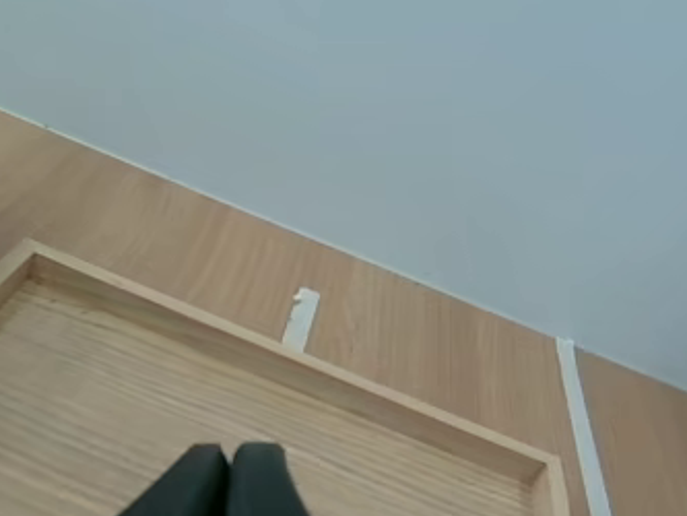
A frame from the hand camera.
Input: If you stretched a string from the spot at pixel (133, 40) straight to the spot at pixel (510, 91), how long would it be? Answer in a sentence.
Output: I'd say 216 mm.
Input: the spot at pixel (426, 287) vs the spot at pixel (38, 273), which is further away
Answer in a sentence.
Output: I think the spot at pixel (426, 287).
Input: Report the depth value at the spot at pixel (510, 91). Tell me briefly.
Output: Approximately 443 mm.
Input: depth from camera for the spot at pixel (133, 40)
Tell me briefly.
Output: Close to 456 mm.
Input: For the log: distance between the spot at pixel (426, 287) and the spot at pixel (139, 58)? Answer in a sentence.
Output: I'd say 221 mm.
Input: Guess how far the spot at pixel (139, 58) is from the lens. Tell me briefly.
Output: Somewhere near 460 mm.
